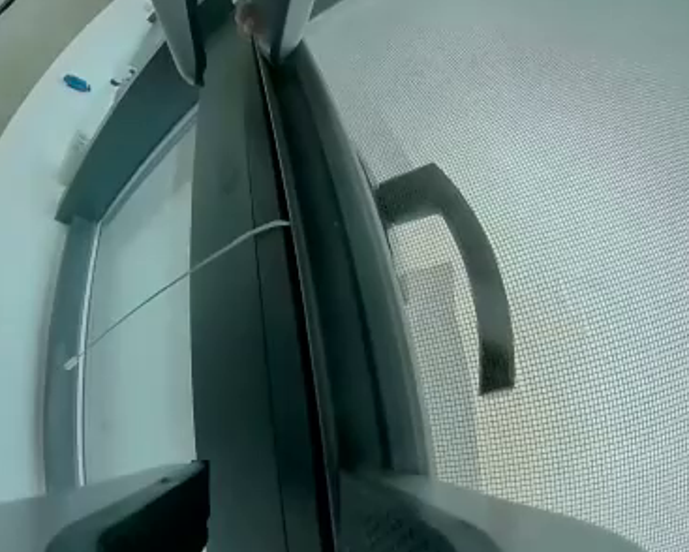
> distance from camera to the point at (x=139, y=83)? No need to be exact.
0.38 meters
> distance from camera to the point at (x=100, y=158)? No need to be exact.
0.46 meters
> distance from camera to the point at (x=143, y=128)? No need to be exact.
0.46 meters
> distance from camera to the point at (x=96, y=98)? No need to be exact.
0.70 meters
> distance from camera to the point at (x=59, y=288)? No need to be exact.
0.45 meters
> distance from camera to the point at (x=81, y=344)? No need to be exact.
0.45 meters
